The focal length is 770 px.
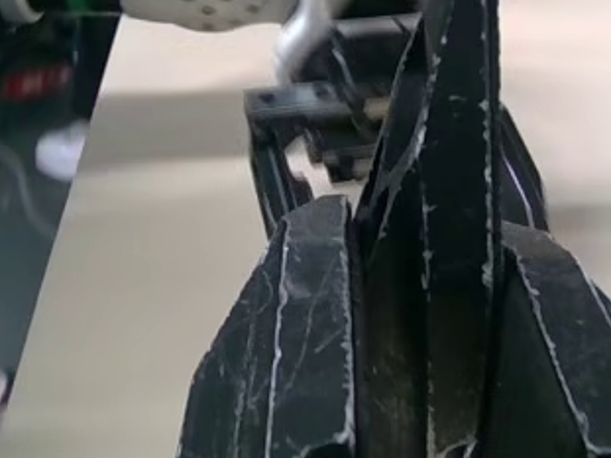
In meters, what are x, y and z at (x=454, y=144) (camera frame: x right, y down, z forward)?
(0.014, -0.008, 0.073)

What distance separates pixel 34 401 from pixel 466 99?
0.248 m

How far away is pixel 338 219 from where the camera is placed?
8.5 cm

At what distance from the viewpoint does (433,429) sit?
3.13 inches

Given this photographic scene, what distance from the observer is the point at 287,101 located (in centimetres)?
28.6

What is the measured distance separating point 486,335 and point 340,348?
0.017 metres

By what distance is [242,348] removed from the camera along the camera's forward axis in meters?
0.068

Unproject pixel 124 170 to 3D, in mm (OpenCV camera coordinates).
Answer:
(-86, -29, 375)

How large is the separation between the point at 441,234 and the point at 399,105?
0.019 meters

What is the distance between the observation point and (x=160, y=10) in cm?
31.9

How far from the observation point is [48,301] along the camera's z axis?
319 millimetres

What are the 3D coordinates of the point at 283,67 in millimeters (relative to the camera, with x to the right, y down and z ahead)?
(-9, -65, 309)

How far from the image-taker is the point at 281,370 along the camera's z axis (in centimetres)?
6.5

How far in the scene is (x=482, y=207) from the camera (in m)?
0.073

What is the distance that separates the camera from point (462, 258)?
0.073 metres

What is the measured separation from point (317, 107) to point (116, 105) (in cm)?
16.9

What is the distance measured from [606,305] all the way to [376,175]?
0.032m
